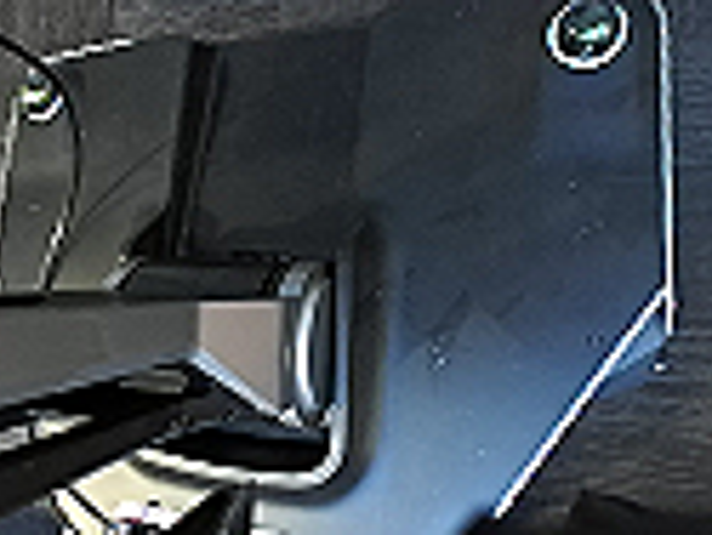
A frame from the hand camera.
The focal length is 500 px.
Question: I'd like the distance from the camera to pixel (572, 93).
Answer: 394 millimeters

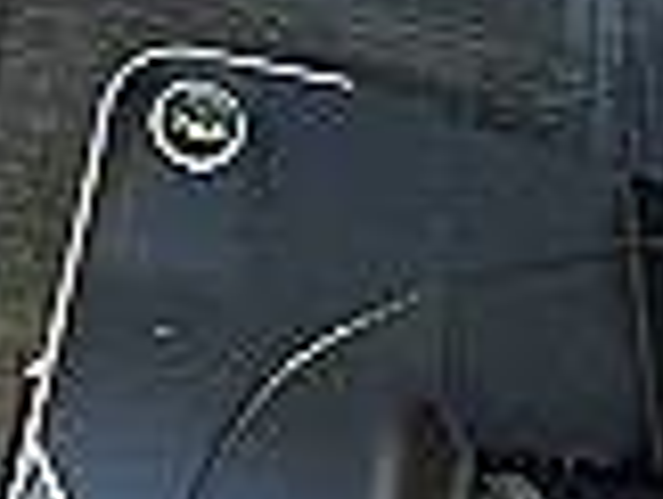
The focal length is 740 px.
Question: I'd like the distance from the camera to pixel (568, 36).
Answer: 868 millimeters

